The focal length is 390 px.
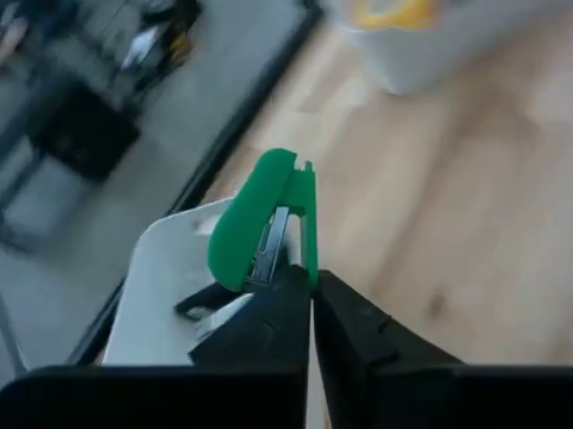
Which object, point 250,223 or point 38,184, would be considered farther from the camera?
point 38,184

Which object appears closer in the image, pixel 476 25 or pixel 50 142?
pixel 476 25

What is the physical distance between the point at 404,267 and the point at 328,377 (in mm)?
232

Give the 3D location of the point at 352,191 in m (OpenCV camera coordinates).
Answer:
(0.062, -0.022, 0.365)

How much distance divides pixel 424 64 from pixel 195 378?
412mm

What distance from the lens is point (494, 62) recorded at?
361 millimetres

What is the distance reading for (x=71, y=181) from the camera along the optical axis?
96.66 inches

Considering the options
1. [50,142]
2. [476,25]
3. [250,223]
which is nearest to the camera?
[250,223]

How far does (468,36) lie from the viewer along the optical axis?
1.227 feet

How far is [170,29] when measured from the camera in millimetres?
2529

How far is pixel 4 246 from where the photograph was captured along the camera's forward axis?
247.8 cm

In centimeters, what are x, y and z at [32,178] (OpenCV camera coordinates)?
(-164.8, -23.7, 244.6)

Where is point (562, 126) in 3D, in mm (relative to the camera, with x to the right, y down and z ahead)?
(210, -67, 297)

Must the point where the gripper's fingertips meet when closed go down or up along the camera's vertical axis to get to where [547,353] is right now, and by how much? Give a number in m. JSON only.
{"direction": "down", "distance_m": 0.062}

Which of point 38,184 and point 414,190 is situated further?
point 38,184

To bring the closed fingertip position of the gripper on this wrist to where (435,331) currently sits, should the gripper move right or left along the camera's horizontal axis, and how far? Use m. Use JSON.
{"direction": "right", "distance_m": 0.094}

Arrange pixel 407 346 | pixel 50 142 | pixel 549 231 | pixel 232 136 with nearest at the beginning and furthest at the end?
1. pixel 407 346
2. pixel 549 231
3. pixel 232 136
4. pixel 50 142

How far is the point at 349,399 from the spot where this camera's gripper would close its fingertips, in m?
0.043

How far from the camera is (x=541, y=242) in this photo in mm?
262

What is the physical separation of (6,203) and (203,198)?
2.589 m

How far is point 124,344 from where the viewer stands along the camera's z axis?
0.303 metres

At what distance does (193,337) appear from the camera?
33.2 cm

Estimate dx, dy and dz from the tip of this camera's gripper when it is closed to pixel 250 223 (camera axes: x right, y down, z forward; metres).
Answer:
(-0.017, -0.018, 0.000)

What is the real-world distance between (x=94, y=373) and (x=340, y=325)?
0.047 metres

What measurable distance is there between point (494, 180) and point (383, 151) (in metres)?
0.103

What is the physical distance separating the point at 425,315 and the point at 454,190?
10.6 centimetres

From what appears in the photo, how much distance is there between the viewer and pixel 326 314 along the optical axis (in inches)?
3.26
